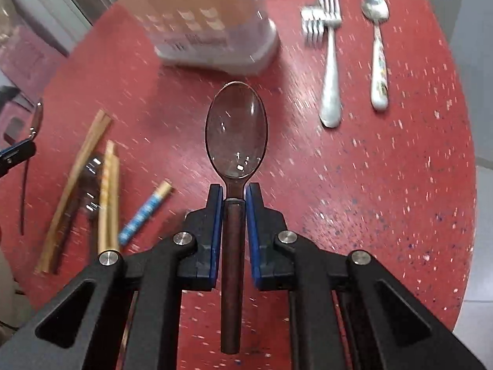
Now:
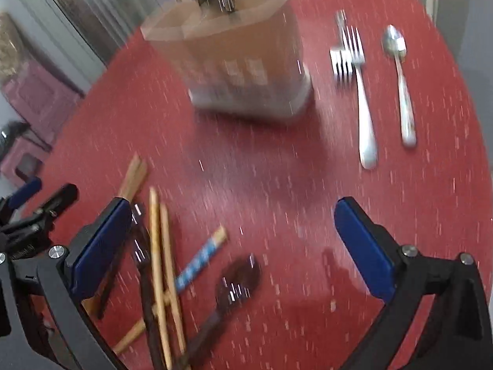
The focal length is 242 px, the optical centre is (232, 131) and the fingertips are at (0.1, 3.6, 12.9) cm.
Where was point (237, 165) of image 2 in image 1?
[192, 119]
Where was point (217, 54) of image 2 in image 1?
[173, 1]
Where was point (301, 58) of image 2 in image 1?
[264, 9]
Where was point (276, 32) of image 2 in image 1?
out of view
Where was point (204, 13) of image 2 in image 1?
out of view
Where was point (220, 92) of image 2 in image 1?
[181, 45]
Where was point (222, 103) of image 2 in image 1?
[185, 56]
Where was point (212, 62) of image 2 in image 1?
[170, 11]
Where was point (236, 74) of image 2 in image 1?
[192, 22]
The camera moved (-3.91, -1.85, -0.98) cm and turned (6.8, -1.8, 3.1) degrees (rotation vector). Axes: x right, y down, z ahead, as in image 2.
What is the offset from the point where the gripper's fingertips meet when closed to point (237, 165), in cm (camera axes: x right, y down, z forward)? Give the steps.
Same point in image 1: (192, 119)
Lens distortion: small
Without the rotation = (192, 119) rotated by (-6.8, 1.8, -3.1) degrees = (200, 150)
Disparity in x = 200 - 237 = -37 px
Pixels from centre = 200 - 232 = -32 px
Depth = (focal length * move right - pixels from centre * move ahead) / disparity = (242 * (-3.91) - (-32) * (-0.98)) / (-37) = (-946.22 - 31.36) / (-37) = -977.58 / (-37) = 26.4 cm
Right of the camera = (x - centre x) * depth / focal length = (237 - 232) * 26.4 / 242 = 0.5 cm
Down from the camera = (y - centre y) * depth / focal length = (165 - 131) * 26.4 / 242 = 3.7 cm
From the fingertips = (right, down, depth) - fingertips = (0.5, 3.7, 26.4) - (0.1, 3.6, 12.9) = (0.4, 0.1, 13.5) cm
Between the fingers? no
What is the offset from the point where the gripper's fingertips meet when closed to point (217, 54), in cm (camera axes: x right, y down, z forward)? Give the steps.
Same point in image 1: (173, 1)
Lens distortion: too large to triangulate
Depth ~ 21.5 cm
Right of the camera ~ -1.4 cm
Down from the camera ~ -7.1 cm
From the fingertips = (right, down, depth) - fingertips = (-1.4, -7.1, 21.5) - (0.1, 3.6, 12.9) = (-1.5, -10.7, 8.6) cm
Between the fingers? no
